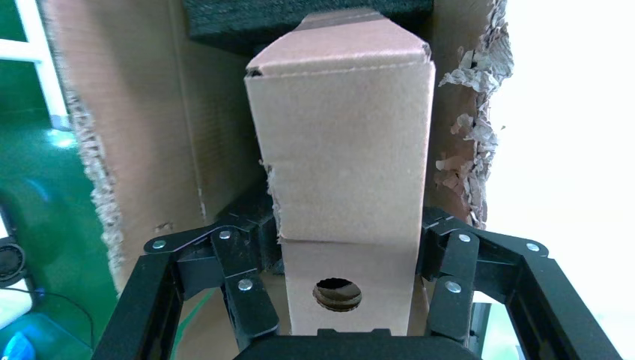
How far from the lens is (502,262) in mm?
114

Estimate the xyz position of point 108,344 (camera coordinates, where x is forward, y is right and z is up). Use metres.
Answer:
(0.076, -0.049, -0.038)

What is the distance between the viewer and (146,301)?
0.089 m

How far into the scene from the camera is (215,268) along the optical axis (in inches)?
4.75

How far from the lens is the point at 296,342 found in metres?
0.072

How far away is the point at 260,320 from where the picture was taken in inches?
3.23

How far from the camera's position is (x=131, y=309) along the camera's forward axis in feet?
0.284

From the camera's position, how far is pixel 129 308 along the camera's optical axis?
3.42 inches

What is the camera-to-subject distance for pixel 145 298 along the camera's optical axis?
0.295ft

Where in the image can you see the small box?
[341,166]
